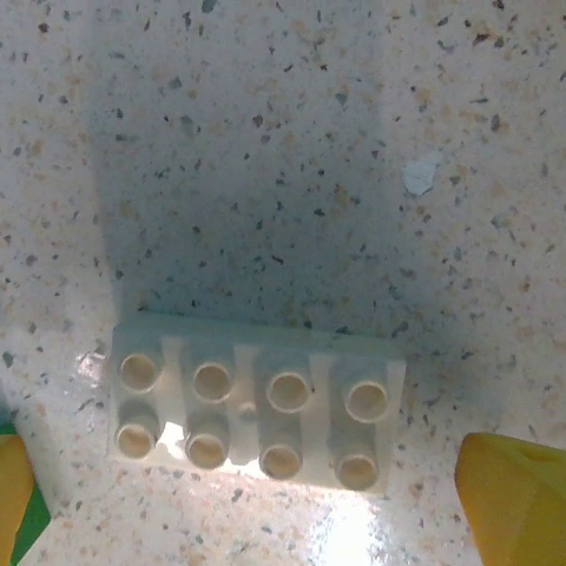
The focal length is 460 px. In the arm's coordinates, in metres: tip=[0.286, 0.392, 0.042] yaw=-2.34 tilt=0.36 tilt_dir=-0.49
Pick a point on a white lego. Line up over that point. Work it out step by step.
White lego: at (257, 407)
Where the gripper would land: (245, 442)
Offset right in the picture ≈ 0.003 m
Offset up in the picture ≈ 0.008 m
Picture right, in the arm's axes = (cos(yaw), sin(yaw)) = (cos(-2.34), sin(-2.34)) = (-0.696, -0.718)
Picture up, in the arm's axes = (-sin(yaw), cos(yaw)) = (0.718, -0.696)
Move = offset right * picture right + offset up * picture up = 0.003 * (-0.696, -0.718) + 0.008 * (0.718, -0.696) = (0.004, -0.008) m
New position = tip + move = (0.286, 0.392) + (0.004, -0.008) = (0.290, 0.384) m
Distance to move = sqrt(0.004^2 + (-0.008)^2) = 0.009 m
Lined up already (within 0.02 m)? 0.009 < 0.02, so yes
